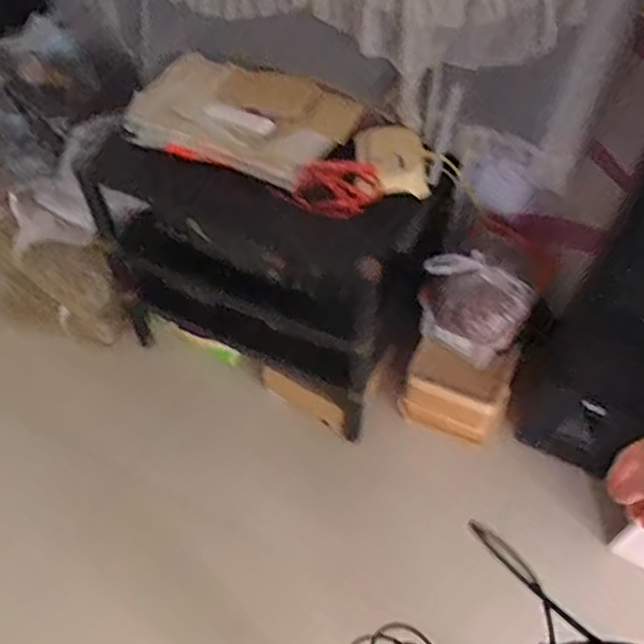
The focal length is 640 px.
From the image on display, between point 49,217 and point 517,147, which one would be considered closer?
point 517,147

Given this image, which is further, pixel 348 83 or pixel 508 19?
pixel 348 83

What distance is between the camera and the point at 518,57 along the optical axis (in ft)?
3.507

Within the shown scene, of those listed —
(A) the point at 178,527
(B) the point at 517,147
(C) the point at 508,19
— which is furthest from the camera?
(A) the point at 178,527

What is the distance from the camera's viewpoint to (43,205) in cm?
137.2

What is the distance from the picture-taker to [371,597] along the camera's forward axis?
4.305 feet

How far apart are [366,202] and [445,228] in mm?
323

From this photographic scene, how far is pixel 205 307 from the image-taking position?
1.513 m

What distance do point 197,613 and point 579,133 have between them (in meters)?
1.155

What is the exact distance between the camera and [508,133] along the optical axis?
1176 millimetres

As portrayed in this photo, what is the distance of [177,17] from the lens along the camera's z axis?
1339mm

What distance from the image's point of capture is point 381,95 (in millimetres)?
1239

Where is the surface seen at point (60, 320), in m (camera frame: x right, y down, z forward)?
(-0.684, -0.004, 1.671)

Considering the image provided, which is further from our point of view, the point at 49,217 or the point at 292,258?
the point at 49,217

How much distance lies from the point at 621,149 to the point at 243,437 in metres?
1.046

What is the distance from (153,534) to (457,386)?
726mm

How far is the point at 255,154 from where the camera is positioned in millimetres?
1207

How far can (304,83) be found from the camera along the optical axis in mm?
1255

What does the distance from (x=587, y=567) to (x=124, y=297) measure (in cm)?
120.9

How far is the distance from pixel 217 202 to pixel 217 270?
0.170m

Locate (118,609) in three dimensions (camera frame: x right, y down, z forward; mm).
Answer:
(-405, 573, 1276)

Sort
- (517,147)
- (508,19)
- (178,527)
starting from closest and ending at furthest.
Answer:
(508,19) → (517,147) → (178,527)

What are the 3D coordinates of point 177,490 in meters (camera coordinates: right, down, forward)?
(-0.331, 0.385, 1.467)
